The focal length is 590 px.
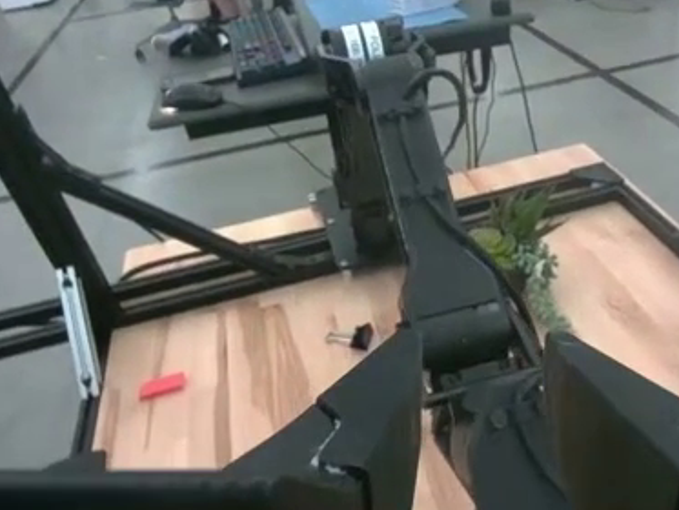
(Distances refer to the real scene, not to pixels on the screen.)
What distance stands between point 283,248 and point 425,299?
0.51 metres

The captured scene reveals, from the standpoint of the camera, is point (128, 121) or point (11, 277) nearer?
point (11, 277)

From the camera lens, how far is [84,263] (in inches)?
29.45

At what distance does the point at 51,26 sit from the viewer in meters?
5.60

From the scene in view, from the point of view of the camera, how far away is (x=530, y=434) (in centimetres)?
27.9

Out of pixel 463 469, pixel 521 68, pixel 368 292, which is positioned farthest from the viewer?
pixel 521 68

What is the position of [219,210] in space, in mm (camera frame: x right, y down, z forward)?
(-513, -195, 2689)

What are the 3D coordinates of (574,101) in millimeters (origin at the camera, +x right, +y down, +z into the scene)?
(1299, -853, 3111)

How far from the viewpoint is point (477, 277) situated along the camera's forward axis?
14.70 inches

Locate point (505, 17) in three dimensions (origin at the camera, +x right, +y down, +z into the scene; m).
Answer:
(0.334, -0.480, 1.152)

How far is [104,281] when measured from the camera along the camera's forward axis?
77.8cm

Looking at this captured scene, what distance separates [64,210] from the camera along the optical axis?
2.335ft

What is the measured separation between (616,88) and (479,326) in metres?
3.31

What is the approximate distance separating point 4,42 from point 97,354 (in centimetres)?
568.4

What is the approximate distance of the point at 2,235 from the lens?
9.129 ft

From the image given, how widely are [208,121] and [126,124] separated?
8.822ft

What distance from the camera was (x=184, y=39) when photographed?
1.48m

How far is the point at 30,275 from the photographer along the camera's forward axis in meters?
2.48

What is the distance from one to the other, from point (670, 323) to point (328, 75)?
47.4 centimetres

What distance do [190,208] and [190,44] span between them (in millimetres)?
1309

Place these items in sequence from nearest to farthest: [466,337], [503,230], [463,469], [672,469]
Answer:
[672,469], [463,469], [466,337], [503,230]

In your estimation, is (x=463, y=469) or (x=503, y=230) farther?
(x=503, y=230)

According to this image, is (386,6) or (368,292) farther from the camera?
(386,6)
